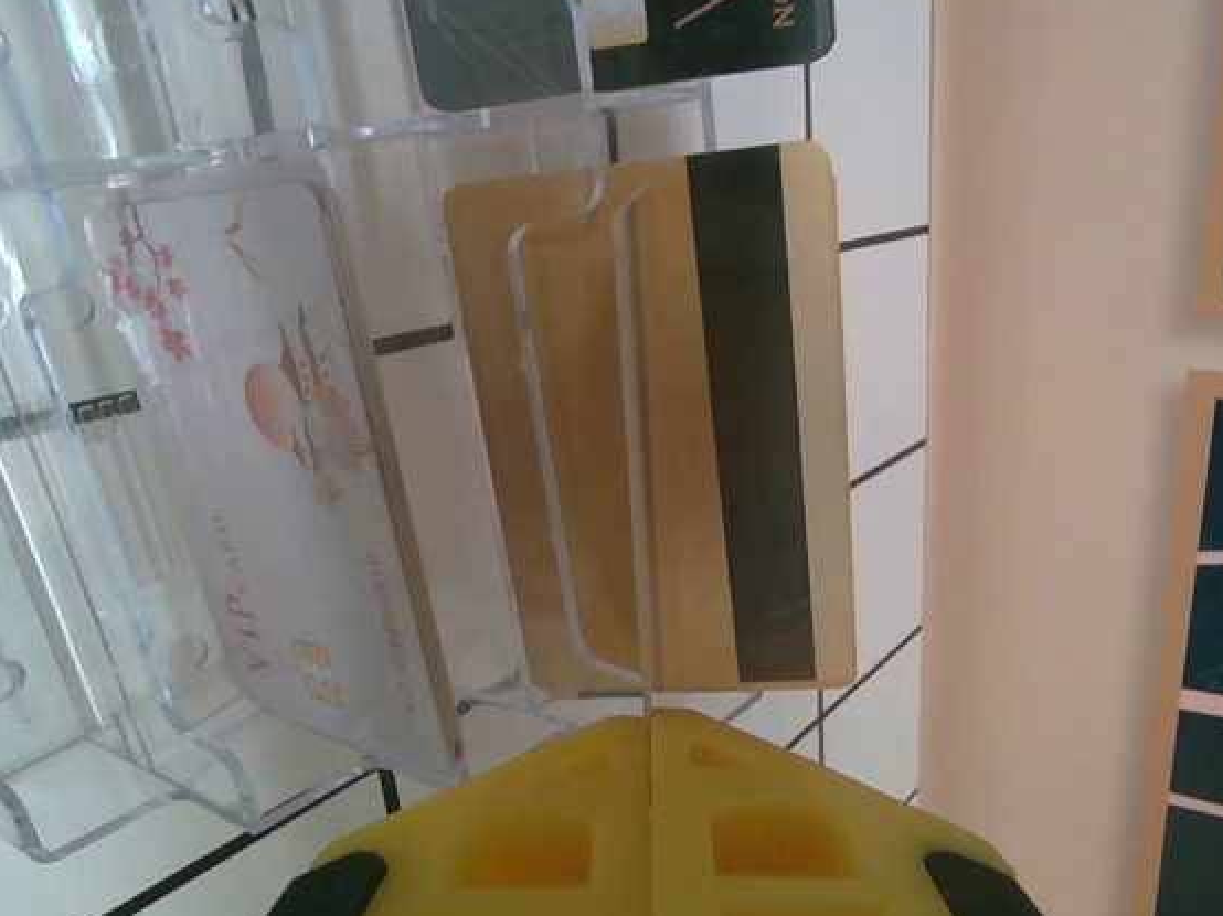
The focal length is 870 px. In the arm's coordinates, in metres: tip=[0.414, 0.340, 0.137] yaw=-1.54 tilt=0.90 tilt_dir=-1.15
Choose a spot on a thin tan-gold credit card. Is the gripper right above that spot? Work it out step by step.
Thin tan-gold credit card: at (665, 435)
Spot straight below the gripper: (408, 660)
Offset right in the picture ≈ 0.028 m
Offset up in the picture ≈ 0.030 m
Picture right, in the arm's axes = (cos(yaw), sin(yaw)) = (cos(-1.54), sin(-1.54)) = (0.031, -1.000)
Picture up, in the arm's axes = (-sin(yaw), cos(yaw)) = (1.000, 0.031)
Move = offset right * picture right + offset up * picture up = 0.028 * (0.031, -1.000) + 0.030 * (1.000, 0.031) = (0.031, -0.027) m
Goal = tip + move = (0.414, 0.340) + (0.031, -0.027) = (0.445, 0.313) m
Length of the move = sqrt(0.031^2 + (-0.027)^2) = 0.041 m
Lined up (within 0.02 m)? 0.041 >= 0.02, so no
